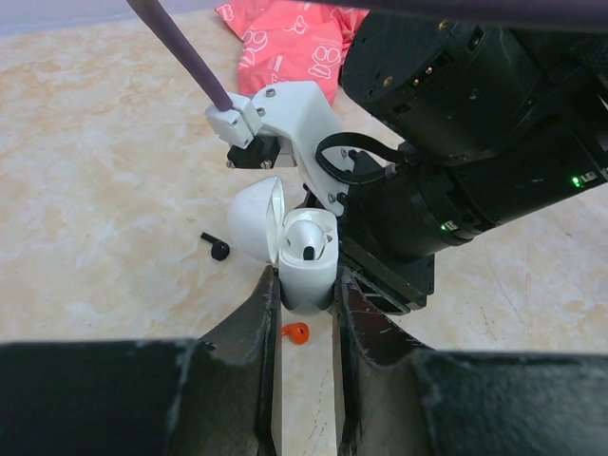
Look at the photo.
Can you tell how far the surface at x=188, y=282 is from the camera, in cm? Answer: The surface at x=188, y=282 sits about 29.6 cm away.
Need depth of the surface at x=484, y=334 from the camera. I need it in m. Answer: It's roughly 0.324 m from the lens.
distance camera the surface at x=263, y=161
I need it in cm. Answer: Its depth is about 19.0 cm.
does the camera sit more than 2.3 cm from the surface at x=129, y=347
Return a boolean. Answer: True
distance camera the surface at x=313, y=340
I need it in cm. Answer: Roughly 28.8 cm from the viewpoint.
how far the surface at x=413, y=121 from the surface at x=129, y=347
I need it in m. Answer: Best guess: 0.119 m.
